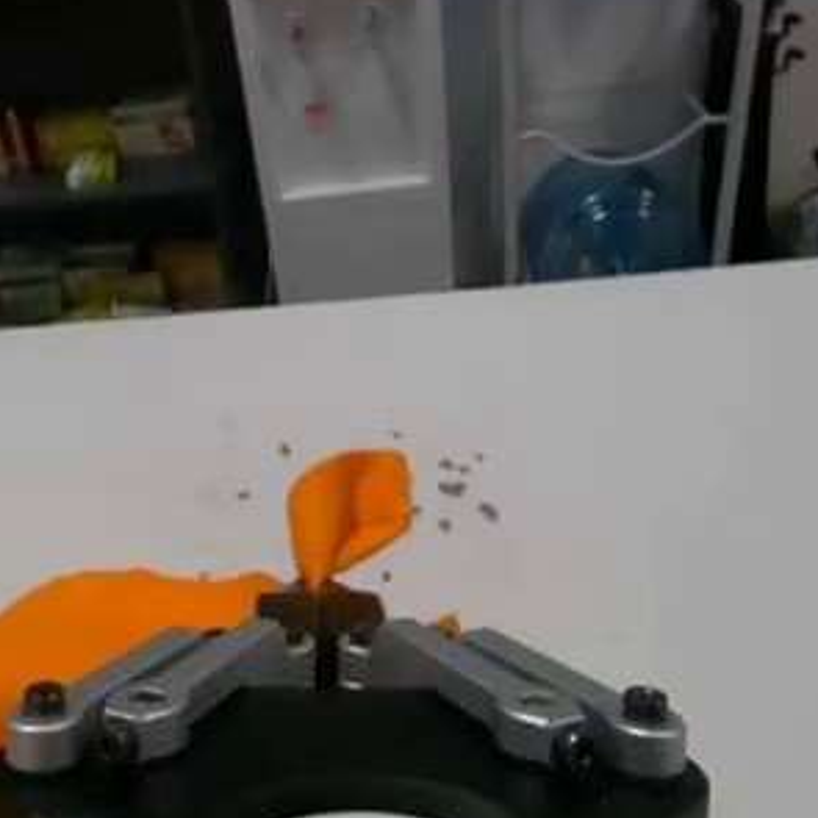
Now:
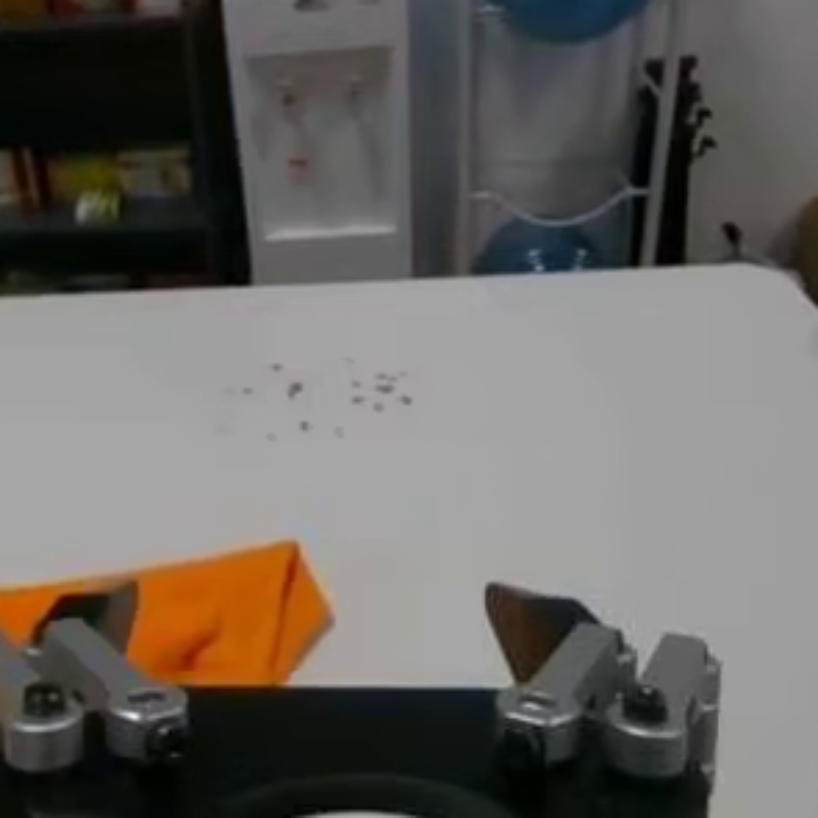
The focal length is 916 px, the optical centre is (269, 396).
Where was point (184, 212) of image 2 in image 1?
[188, 171]
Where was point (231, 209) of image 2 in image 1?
[240, 167]
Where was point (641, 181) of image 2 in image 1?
[719, 106]
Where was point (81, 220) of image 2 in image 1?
[75, 186]
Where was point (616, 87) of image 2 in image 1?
out of view
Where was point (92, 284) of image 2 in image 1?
[95, 256]
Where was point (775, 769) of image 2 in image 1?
out of view
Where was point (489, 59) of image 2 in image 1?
out of view
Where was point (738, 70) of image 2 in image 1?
out of view
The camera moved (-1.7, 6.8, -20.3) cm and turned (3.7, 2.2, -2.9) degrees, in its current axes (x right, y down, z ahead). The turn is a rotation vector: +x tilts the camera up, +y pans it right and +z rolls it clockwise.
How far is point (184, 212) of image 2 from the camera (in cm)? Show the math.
Match in image 1: (188, 171)
Lens distortion: small
With the camera's turn undone = (188, 171) rotated by (-3.7, -2.2, 2.9) degrees = (164, 227)
Disparity in x = 164 - 184 = -20 px
Pixels from centre = 164 - 269 = -105 px
Depth = (focal length × move right - pixels from centre × move ahead) / disparity = (916 × (-1.7) - (-105) × (-20.3)) / (-20) = (-1557.2 - 2131.5) / (-20) = -3688.7 / (-20) = 184.4 cm
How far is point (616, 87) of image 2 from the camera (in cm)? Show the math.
Match in image 1: out of view, so can't triangulate
Depth by eye ≈ 183.3 cm
